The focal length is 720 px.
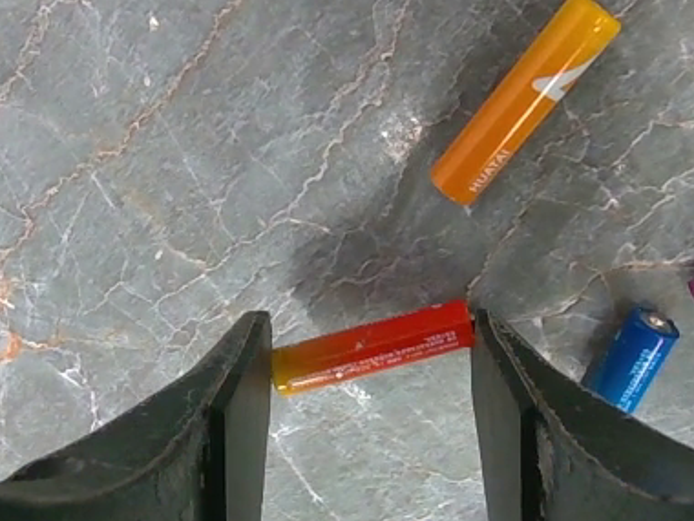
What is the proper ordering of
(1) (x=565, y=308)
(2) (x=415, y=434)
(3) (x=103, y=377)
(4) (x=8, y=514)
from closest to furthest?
(4) (x=8, y=514)
(1) (x=565, y=308)
(2) (x=415, y=434)
(3) (x=103, y=377)

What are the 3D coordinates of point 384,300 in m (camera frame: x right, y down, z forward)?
(0.008, 0.009, 0.159)

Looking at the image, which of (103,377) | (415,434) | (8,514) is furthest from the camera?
(103,377)

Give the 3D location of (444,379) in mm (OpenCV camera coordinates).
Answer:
(22, 27, 161)

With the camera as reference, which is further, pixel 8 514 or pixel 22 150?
pixel 22 150

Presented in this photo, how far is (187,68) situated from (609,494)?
0.409 feet

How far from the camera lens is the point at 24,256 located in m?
0.19

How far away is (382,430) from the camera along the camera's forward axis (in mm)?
171

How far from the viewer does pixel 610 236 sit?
0.450 feet

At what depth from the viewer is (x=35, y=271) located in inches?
7.47

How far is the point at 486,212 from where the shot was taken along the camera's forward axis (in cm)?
14.4

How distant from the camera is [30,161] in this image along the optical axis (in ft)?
0.58

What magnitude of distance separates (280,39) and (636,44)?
0.07 metres

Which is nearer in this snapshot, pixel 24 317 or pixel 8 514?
pixel 8 514

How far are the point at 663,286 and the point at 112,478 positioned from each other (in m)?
0.11

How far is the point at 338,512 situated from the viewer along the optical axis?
0.608 ft

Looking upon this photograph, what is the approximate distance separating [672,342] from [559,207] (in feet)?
0.11

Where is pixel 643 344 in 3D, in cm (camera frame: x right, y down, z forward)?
(5.7, 1.6, 13.3)

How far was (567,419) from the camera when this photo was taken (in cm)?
9.1

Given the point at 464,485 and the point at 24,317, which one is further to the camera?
the point at 24,317

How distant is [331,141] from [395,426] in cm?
6.9

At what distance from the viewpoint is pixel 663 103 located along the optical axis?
0.411 feet

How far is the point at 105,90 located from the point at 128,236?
3.5 centimetres
